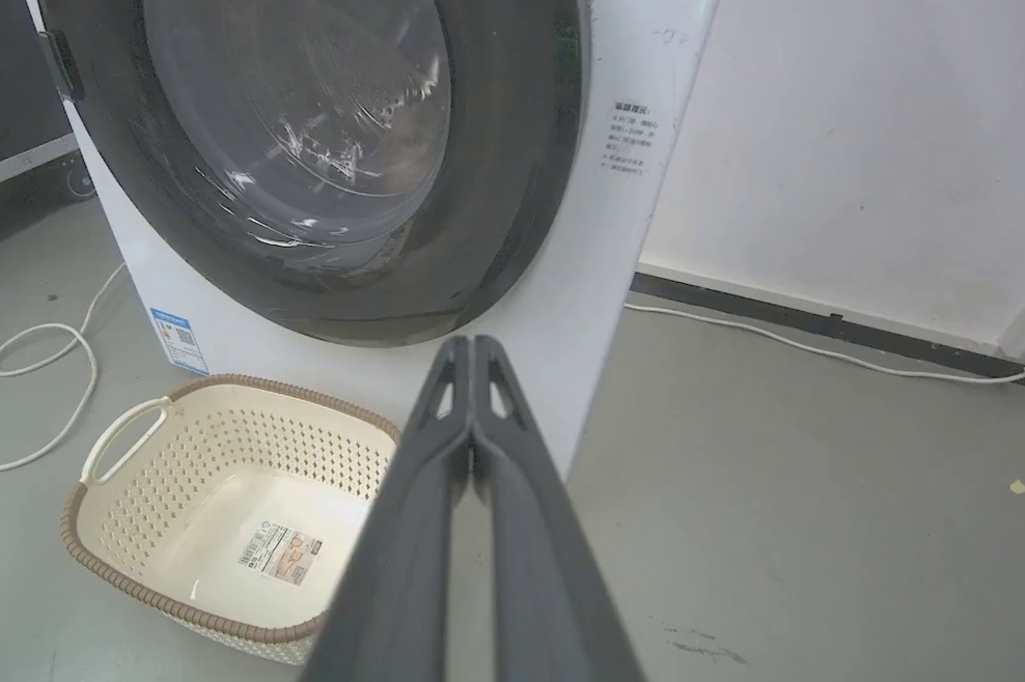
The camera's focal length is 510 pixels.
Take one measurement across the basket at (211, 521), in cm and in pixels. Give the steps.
Physical span ~ 25.2 cm
Edges: (171, 617), (271, 382)
Apparent span = sqrt((271 - 171)**2 + (617 - 382)**2) = 255 px
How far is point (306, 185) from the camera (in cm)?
50.9
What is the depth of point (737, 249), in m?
0.888
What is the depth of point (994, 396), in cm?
81.2
